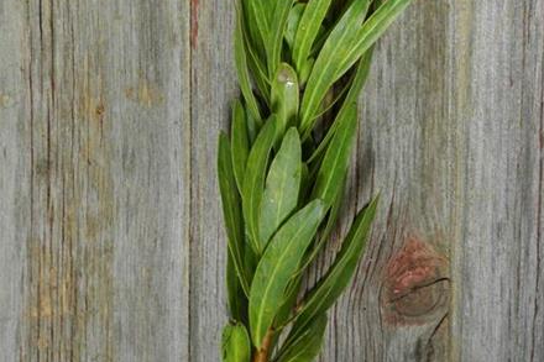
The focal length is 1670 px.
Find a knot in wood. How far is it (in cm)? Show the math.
Pixel: (416, 286)
Edge pixels: (407, 324), (424, 242)
Span in the image = √((424 - 407)² + (324 - 242)²) = 84 px
True span ≈ 5.1 cm
Depth = focal length × true span / span in the image = 1670 × 5.1 / 84 = 101.4 cm
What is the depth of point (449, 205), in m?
1.02
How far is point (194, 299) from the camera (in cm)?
101.0
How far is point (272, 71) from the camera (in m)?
0.94
